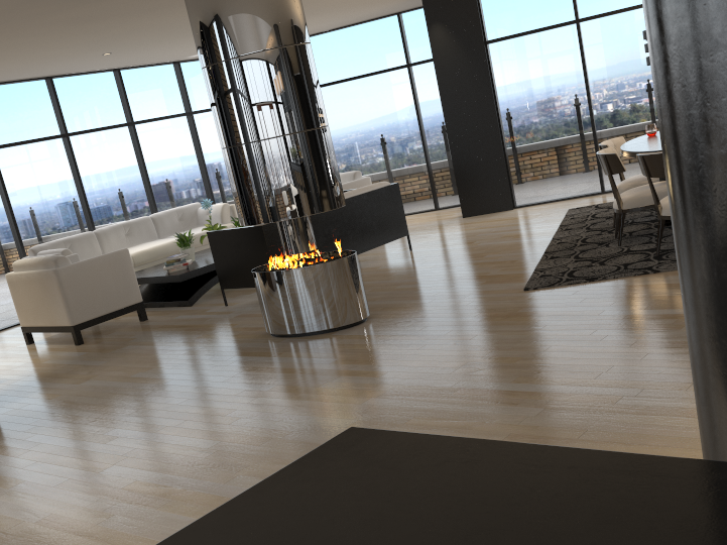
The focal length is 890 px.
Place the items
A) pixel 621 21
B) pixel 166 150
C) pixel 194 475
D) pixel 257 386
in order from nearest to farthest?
pixel 194 475, pixel 257 386, pixel 621 21, pixel 166 150

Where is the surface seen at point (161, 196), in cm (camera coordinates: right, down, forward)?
(-272, -102, 1216)

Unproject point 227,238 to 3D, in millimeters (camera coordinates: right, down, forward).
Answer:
(-1286, -315, 8475)

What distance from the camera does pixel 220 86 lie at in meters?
6.53

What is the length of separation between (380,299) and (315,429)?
2996 mm

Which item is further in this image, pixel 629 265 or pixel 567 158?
pixel 567 158

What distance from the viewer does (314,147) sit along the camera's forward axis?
21.2 feet

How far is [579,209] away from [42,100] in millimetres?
6499

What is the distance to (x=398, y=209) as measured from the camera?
31.4 ft

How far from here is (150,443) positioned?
4.97m

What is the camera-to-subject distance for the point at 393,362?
18.1ft

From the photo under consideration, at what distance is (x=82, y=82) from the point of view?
11.4 metres

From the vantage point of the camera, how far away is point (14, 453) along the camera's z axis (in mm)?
5350

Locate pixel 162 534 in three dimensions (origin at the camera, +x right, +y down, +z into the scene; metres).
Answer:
(-0.85, 1.10, 3.71)

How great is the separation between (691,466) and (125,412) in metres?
5.19

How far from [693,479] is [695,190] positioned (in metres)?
1.08

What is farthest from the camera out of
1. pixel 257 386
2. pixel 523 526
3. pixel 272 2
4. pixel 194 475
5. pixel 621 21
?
pixel 621 21

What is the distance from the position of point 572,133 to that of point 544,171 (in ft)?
1.80

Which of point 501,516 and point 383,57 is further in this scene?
point 383,57

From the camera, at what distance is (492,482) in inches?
40.0

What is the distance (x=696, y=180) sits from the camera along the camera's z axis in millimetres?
1852

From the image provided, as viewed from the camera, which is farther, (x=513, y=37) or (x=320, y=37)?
(x=320, y=37)

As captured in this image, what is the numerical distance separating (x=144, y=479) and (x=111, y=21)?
193 inches
